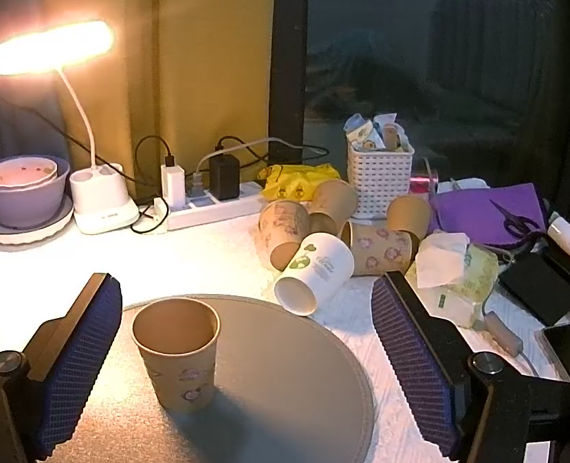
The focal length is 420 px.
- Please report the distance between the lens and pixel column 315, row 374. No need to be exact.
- 0.39 meters.
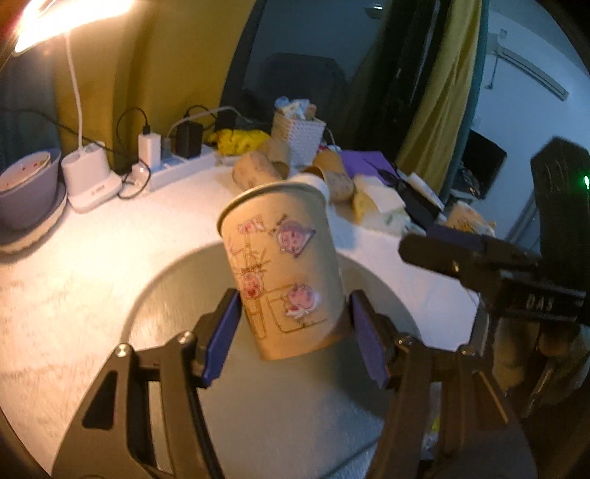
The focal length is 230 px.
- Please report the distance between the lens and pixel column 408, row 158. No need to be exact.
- 0.97 meters.
